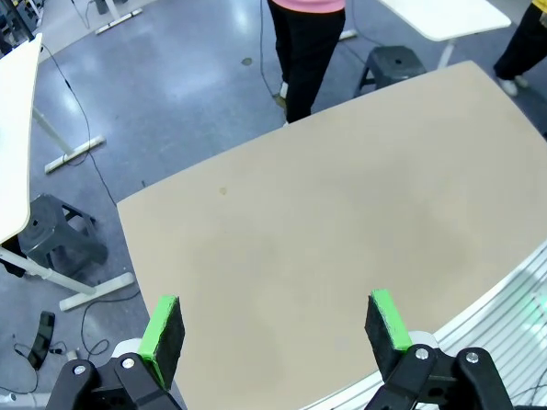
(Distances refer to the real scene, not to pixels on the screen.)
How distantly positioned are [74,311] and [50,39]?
2.96 metres

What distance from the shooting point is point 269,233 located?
0.72 metres

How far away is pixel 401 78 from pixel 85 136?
204.1 centimetres

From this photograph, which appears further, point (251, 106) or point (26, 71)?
point (251, 106)

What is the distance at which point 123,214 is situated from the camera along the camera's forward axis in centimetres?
76.0

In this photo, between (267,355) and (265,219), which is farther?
(265,219)

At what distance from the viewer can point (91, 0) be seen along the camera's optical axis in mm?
2947

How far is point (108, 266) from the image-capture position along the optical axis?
1637 millimetres

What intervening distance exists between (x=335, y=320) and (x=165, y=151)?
1.61m

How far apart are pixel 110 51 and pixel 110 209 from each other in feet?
5.19

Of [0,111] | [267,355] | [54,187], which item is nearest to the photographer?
[267,355]

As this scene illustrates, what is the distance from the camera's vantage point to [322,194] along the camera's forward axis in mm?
748

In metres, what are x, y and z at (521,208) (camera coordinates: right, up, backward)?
(0.642, -0.006, -0.696)

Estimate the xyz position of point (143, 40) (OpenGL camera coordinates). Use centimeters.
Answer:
(-110.5, 140.4, -246.8)

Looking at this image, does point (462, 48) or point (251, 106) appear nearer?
point (251, 106)

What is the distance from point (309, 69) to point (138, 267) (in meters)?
1.09

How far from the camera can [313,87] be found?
1.50m

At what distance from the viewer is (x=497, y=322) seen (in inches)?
27.86

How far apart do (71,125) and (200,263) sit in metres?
2.09

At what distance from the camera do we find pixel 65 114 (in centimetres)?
217.9

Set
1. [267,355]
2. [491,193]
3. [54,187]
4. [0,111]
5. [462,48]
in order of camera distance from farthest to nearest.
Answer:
1. [462,48]
2. [54,187]
3. [0,111]
4. [491,193]
5. [267,355]

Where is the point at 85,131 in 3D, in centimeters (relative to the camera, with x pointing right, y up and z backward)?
(-133.8, 52.3, -207.6)

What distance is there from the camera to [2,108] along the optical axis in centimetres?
101.4
